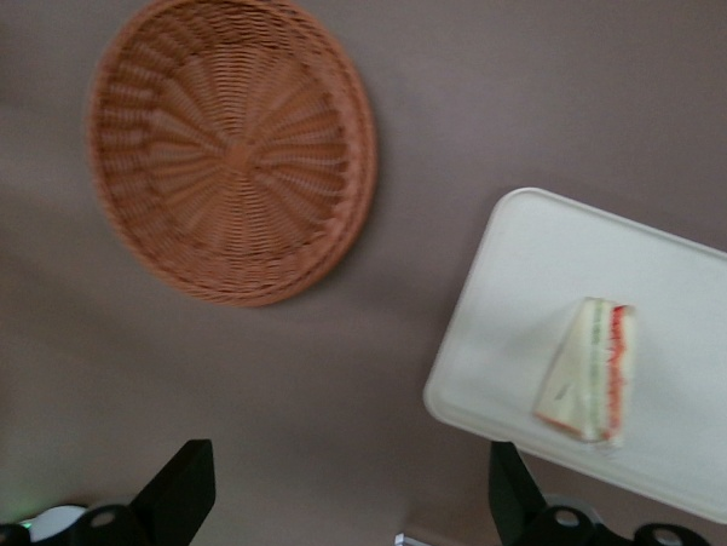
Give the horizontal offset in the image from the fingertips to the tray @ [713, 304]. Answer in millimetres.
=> Right by 331 mm.
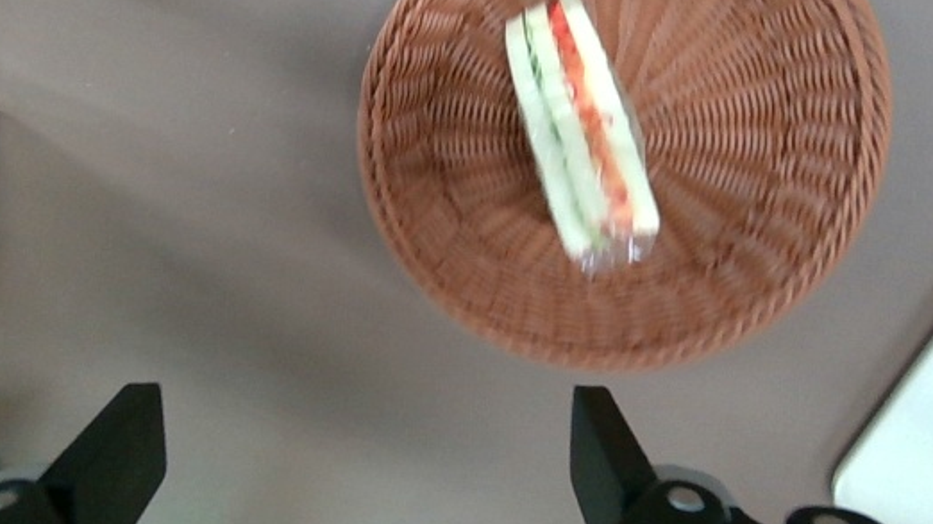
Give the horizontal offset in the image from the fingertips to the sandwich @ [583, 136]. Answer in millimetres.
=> Right by 93 mm.
